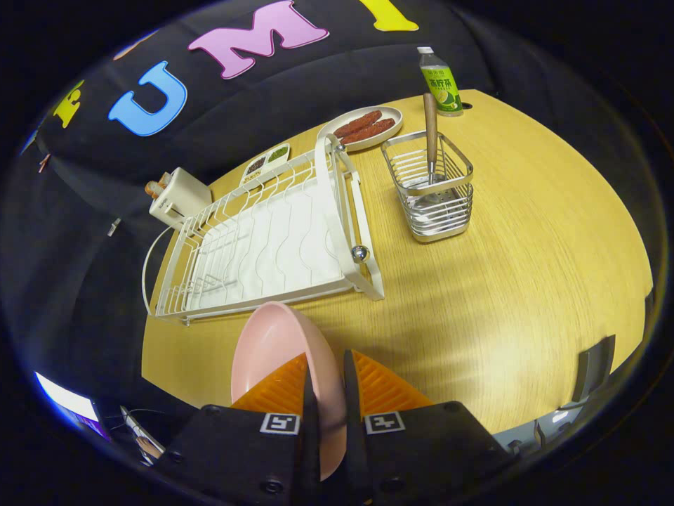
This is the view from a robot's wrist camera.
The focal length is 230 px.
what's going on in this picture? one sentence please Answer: a gripper with orange fingers is holding a pink dish over a table with a white rack, a metal basket, a plate of sausage-like food and a bottle on it.
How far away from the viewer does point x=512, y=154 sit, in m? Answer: Around 0.247 meters
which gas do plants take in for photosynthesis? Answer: carbon dioxide
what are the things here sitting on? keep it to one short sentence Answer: they're on a light wood-look table.
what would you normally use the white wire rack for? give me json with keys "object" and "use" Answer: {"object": "white wire rack", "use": "holding dishes while they drain and dry"}
